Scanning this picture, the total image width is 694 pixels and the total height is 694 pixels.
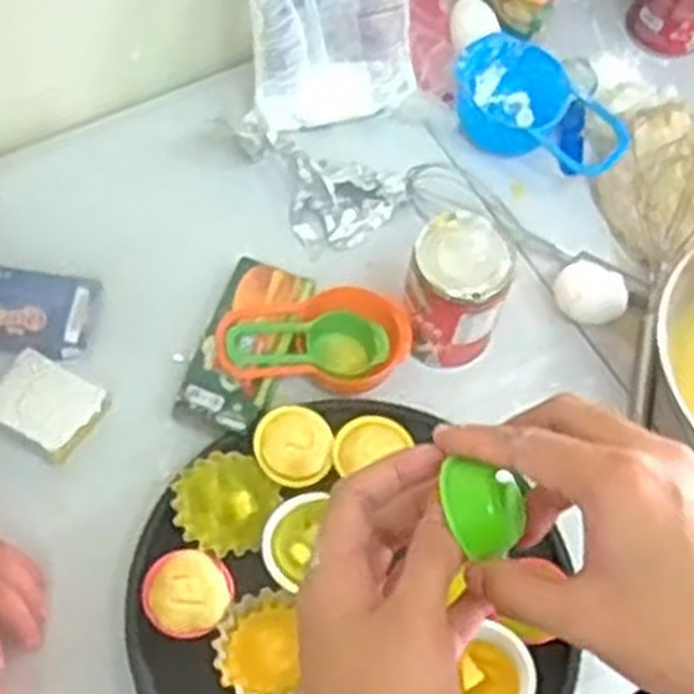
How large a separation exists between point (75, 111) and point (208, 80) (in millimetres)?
106

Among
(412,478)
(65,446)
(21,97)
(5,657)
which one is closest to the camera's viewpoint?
(412,478)

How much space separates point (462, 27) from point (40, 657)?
0.577 metres

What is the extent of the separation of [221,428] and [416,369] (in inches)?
6.06

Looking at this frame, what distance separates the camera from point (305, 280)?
0.785 metres

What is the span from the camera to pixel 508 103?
880 mm

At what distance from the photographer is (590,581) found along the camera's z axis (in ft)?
1.118

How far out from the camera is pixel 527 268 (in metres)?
0.818

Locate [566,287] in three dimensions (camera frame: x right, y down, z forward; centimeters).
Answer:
(16.2, -4.4, 79.0)

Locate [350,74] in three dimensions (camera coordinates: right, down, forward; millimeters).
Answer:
(3, -209, 833)

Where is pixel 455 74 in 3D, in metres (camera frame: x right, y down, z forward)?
(0.086, -0.217, 0.861)

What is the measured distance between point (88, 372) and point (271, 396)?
0.417 feet

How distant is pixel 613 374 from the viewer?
2.593ft

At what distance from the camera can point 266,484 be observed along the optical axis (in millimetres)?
710

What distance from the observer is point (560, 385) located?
0.791 metres

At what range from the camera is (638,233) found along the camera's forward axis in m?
0.843

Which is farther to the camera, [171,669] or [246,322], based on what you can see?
[246,322]

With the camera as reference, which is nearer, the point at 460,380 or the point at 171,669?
the point at 171,669

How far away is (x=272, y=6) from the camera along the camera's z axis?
0.791 meters

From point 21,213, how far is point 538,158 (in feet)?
1.316

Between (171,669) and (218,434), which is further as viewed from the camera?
(218,434)

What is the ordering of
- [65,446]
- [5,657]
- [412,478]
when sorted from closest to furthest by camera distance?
[412,478] < [5,657] < [65,446]

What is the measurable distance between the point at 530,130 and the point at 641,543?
0.556 metres
